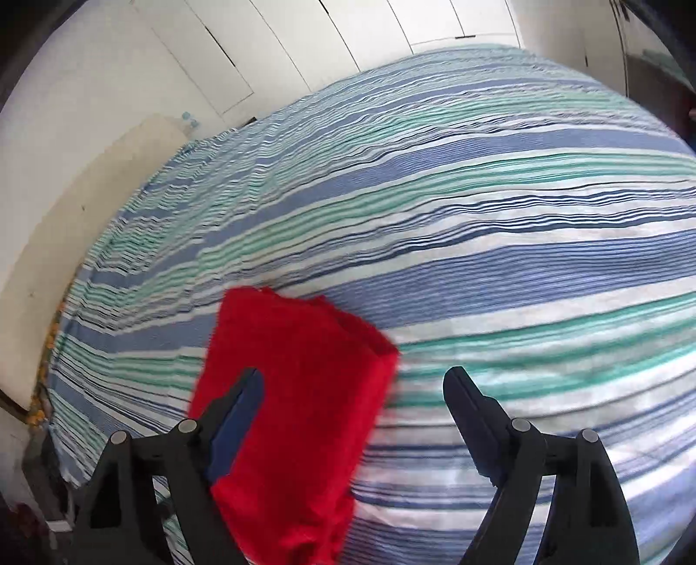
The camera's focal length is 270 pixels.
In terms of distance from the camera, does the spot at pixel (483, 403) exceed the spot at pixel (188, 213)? No.
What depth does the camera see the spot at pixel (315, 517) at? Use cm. 13.8
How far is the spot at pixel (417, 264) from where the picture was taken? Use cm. 22.2
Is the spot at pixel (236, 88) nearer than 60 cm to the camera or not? No.
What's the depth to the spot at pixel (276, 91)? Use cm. 138.8
